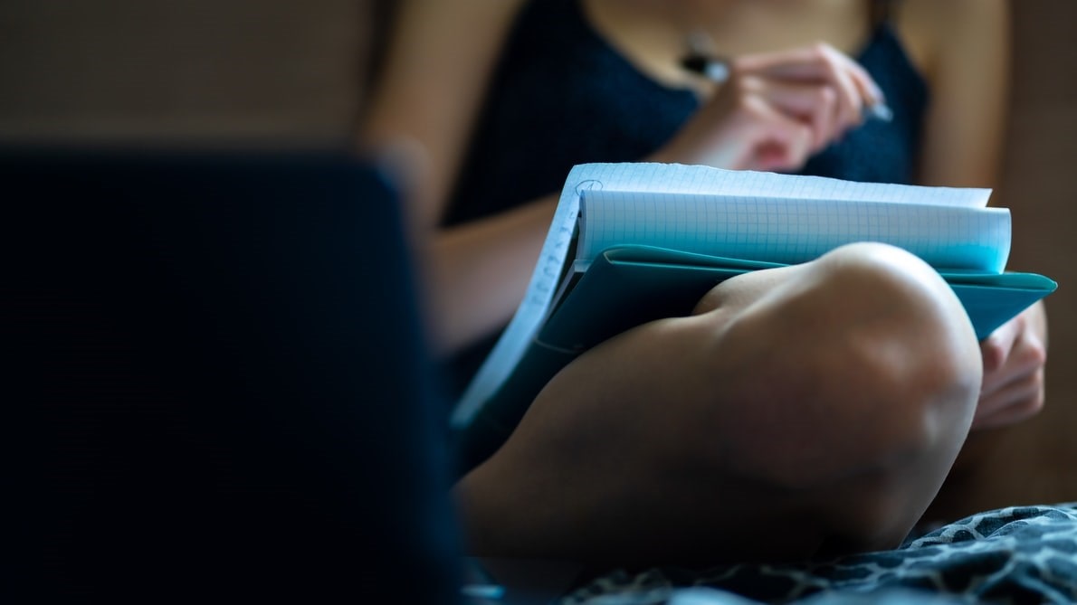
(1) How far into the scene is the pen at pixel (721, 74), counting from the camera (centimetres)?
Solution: about 85.0 centimetres
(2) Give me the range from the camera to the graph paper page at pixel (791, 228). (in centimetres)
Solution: about 50.3 centimetres
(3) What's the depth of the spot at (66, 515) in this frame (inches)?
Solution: about 13.8 inches
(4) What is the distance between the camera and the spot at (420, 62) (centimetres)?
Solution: about 90.9 centimetres
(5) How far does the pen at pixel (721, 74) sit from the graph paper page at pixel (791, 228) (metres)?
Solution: about 0.363 metres
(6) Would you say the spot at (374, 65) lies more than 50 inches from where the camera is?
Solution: no
